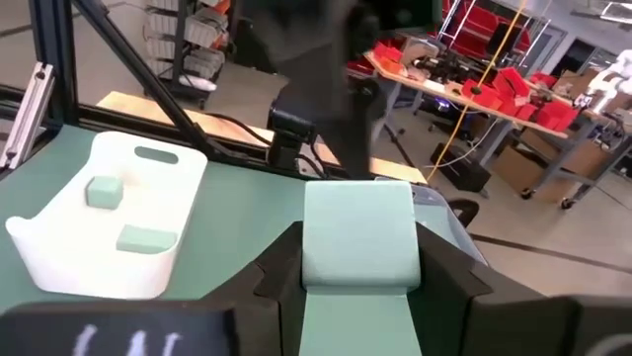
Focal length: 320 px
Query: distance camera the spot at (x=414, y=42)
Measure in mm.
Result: around 2516 mm
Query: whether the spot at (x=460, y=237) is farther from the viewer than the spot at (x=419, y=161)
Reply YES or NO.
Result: NO
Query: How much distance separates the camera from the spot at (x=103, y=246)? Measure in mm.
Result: around 361 mm
